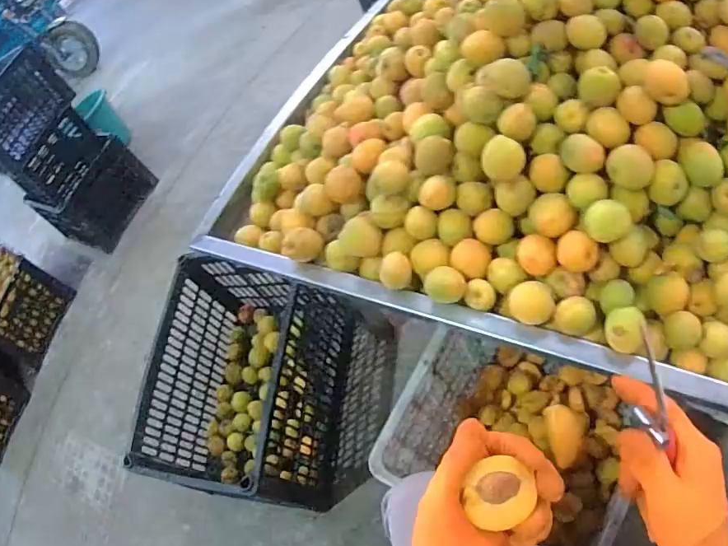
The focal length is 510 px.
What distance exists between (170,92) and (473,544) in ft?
7.08

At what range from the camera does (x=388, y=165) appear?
596 millimetres

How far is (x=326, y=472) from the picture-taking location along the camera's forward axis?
3.110 ft

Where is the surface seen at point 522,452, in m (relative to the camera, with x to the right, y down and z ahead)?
(0.101, 0.116, 0.301)

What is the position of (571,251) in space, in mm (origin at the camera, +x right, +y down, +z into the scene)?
(213, -25, 492)

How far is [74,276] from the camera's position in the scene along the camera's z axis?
1.61 meters

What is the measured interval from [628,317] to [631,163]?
0.523 feet

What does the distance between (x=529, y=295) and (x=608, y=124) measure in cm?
20.5

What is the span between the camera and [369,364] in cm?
105.4

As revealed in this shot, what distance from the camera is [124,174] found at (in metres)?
1.58

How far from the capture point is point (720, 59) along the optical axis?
0.41 m

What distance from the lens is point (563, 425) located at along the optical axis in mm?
359

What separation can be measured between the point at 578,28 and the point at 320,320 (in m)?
0.74

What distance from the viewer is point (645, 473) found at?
0.841 ft

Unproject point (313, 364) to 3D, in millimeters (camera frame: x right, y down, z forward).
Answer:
(-103, 183, 1005)

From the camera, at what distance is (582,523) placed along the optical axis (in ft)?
2.25
